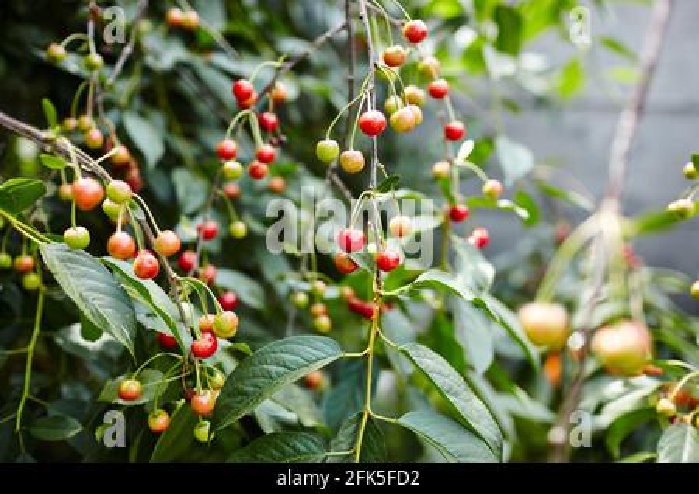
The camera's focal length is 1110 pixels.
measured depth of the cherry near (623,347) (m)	0.276
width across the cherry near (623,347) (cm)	1.5
